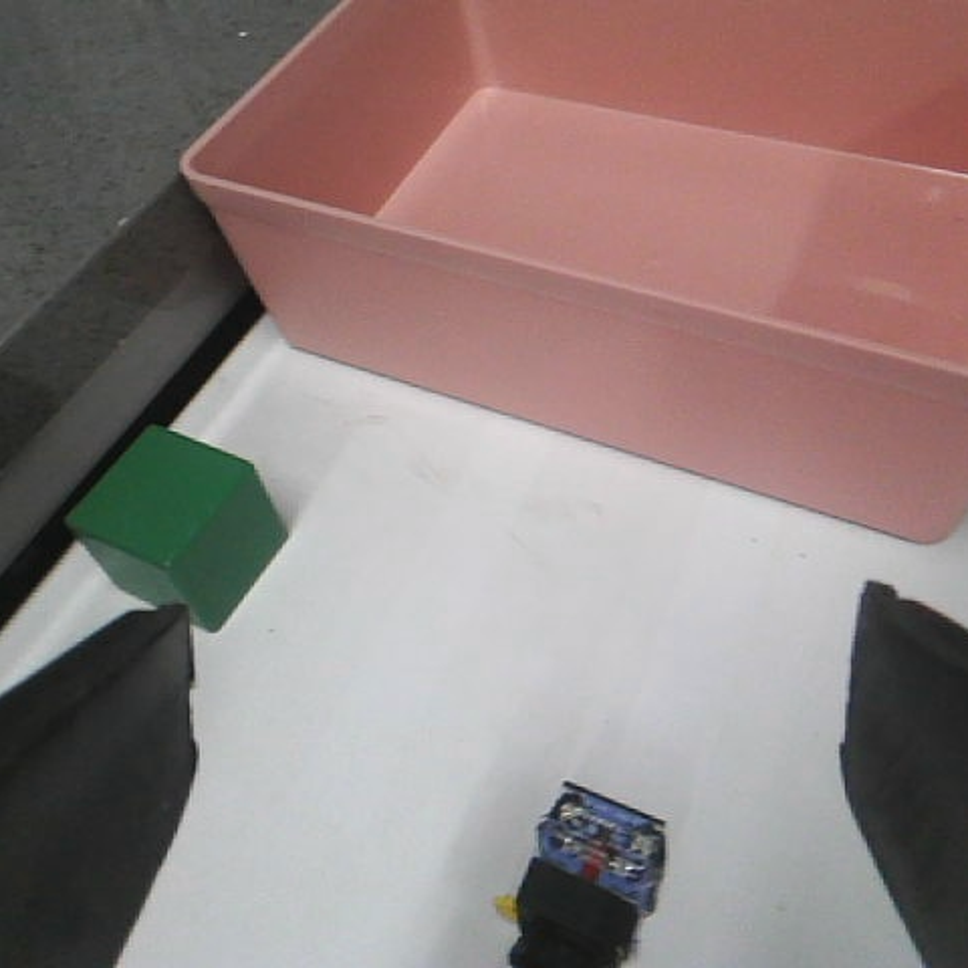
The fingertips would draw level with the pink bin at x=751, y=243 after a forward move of 37.6 cm.
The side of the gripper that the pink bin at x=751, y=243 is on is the right.
